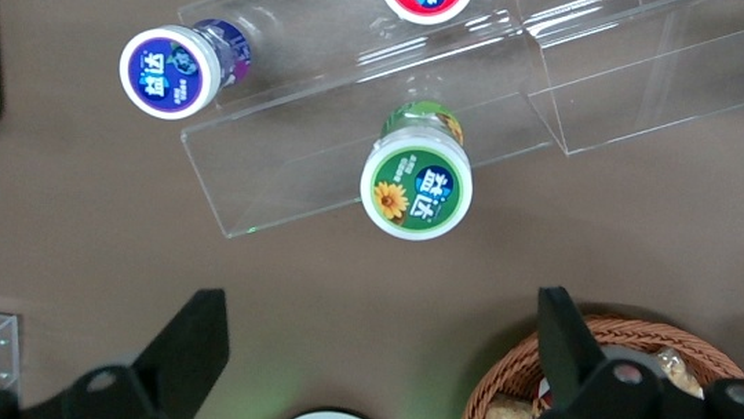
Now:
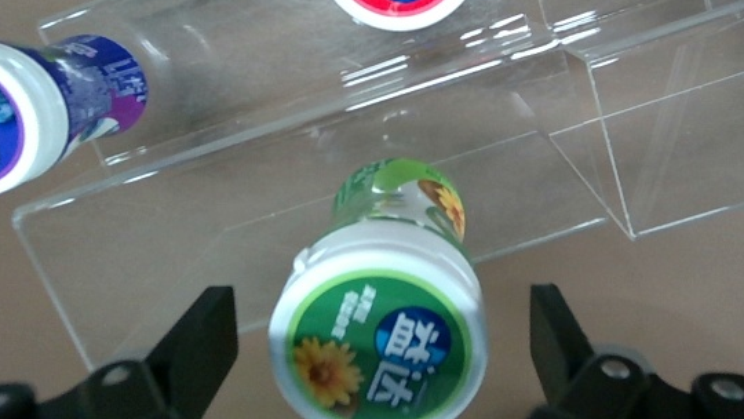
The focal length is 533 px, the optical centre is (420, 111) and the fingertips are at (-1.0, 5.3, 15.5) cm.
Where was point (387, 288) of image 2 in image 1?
[422, 156]
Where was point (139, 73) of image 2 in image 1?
[247, 45]
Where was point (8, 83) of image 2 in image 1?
[195, 50]
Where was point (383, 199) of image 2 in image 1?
[416, 119]
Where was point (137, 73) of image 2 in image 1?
[245, 45]
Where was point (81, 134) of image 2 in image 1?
[221, 84]
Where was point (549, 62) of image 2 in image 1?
[516, 43]
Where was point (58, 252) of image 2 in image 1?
[208, 156]
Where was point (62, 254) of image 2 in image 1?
[210, 157]
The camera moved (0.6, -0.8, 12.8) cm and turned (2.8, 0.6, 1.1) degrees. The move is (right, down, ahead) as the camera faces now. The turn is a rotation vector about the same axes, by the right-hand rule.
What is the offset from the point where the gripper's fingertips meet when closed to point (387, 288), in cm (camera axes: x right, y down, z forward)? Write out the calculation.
In image 1: (422, 156)
Lens distortion: small
With the camera's turn undone = (422, 156) rotated by (-2.8, -0.6, -1.1) degrees = (418, 182)
Shift in y = 182 − 288 = -106 px
Pixels from centre = 182 − 111 = 71 px
Depth = (focal length × move down − pixels from centre × move ahead) / shift = (533 × (-0.8) − 71 × 12.8) / (-106) = (-426.4 − 908.8) / (-106) = -1335.2 / (-106) = 12.6 cm
Right of the camera = (x − centre x) × depth / focal length = (387 − 420) × 12.6 / 533 = -0.8 cm
Down from the camera = (y − centre y) × depth / focal length = (288 − 111) × 12.6 / 533 = 4.2 cm
Offset = (right, down, depth) − fingertips = (-0.8, 4.2, 12.6) − (-1.0, 5.3, 15.5) = (0.2, -1.1, -2.9) cm
Is that point where the fingertips would close? maybe
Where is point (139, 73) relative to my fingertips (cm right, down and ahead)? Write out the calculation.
In image 1: (247, 45)
Lens distortion: small
With the camera's turn undone = (247, 45) rotated by (-2.8, -0.6, -1.1) degrees = (241, 75)
Shift in x = 241 − 139 = 102 px
Pixels from centre = 241 − 420 = -179 px
Depth = (focal length × move right − pixels from centre × move ahead) / shift = (533 × 0.6 − (-179) × 12.8) / 102 = (319.8 − (-2291.2)) / 102 = 2611 / 102 = 25.6 cm
Right of the camera = (x − centre x) × depth / focal length = (139 − 420) × 25.6 / 533 = -13.5 cm
Down from the camera = (y − centre y) × depth / focal length = (73 − 111) × 25.6 / 533 = -1.8 cm
Offset = (right, down, depth) − fingertips = (-13.5, -1.8, 25.6) − (-1.0, 5.3, 15.5) = (-12.5, -7.1, 10.1) cm
Is that point where the fingertips would close? no
